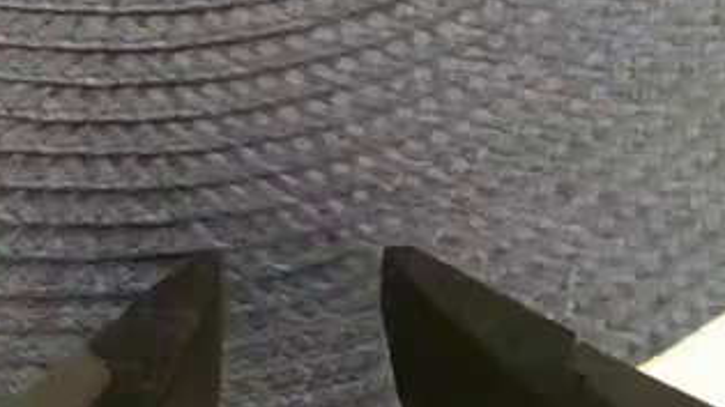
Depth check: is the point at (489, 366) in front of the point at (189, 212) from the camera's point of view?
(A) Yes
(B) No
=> (A) Yes
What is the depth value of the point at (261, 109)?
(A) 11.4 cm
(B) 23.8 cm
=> (A) 11.4 cm
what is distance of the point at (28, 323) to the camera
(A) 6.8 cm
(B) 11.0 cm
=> (B) 11.0 cm
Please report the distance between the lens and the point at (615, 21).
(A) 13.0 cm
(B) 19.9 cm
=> (A) 13.0 cm
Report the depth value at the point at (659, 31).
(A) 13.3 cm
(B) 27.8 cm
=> (A) 13.3 cm
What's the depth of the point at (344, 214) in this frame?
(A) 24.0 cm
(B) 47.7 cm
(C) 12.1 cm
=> (C) 12.1 cm
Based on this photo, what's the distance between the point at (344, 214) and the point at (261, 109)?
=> 2.2 cm
